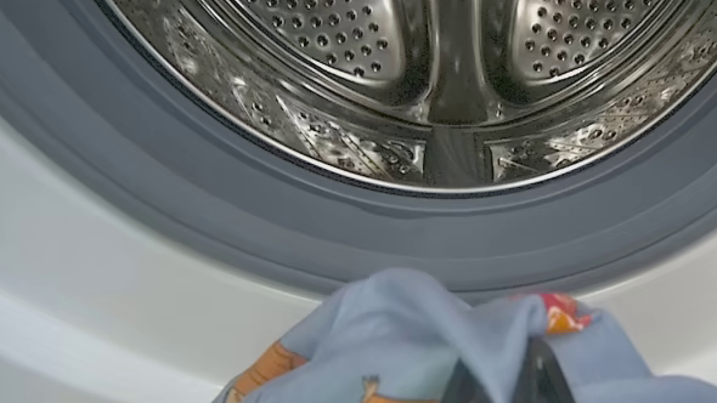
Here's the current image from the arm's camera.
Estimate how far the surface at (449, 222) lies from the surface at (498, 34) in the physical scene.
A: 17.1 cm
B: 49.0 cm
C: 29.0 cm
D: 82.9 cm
C
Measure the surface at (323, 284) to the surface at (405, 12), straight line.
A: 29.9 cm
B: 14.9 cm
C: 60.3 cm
A
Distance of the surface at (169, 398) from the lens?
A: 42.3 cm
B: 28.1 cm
B
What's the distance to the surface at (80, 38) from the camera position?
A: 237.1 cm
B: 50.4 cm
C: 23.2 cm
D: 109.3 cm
C
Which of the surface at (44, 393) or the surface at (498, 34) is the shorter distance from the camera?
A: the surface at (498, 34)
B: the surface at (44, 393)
B
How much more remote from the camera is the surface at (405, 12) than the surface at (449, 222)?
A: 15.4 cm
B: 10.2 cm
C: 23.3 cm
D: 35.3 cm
C
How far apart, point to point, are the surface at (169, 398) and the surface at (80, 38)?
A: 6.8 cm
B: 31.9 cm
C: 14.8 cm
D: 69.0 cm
C
